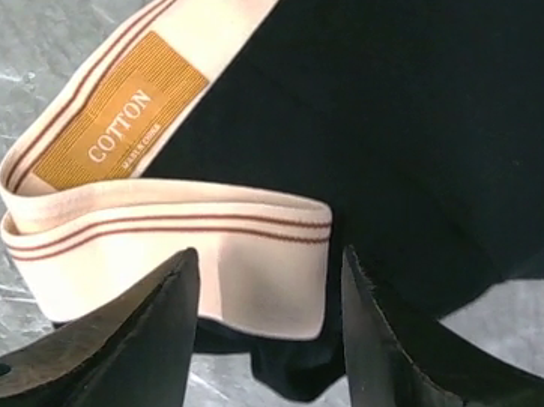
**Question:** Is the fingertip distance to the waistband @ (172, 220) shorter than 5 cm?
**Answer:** yep

